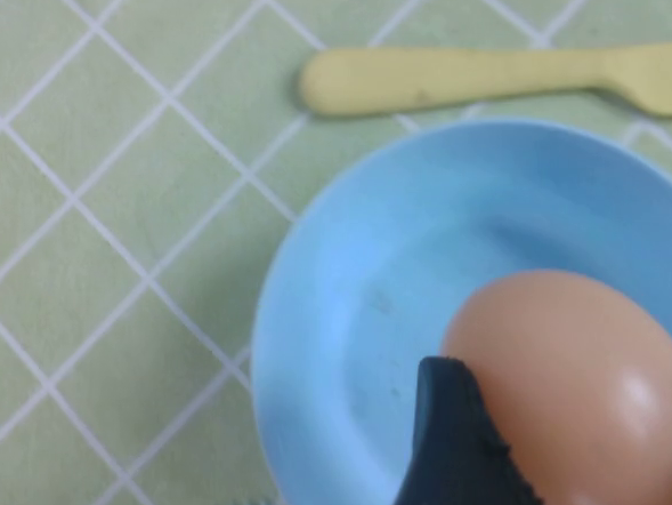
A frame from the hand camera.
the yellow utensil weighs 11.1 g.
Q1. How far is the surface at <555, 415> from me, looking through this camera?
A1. 117 millimeters

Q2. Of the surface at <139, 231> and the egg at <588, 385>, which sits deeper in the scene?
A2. the surface at <139, 231>

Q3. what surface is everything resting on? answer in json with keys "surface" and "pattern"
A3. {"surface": "green tablecloth or similar covering", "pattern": "white crisscrossing lines"}

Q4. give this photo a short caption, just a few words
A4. brown egg on a blue plate

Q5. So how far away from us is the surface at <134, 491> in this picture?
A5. 244 millimeters

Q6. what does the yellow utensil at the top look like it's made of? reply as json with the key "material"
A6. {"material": "plastic"}

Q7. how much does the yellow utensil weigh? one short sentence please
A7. the yellow utensil weighs 11.1 g.

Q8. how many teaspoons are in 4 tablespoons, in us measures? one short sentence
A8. there are 12 teaspoons in 4 tablespoons.

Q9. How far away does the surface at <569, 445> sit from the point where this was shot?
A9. 115 millimeters

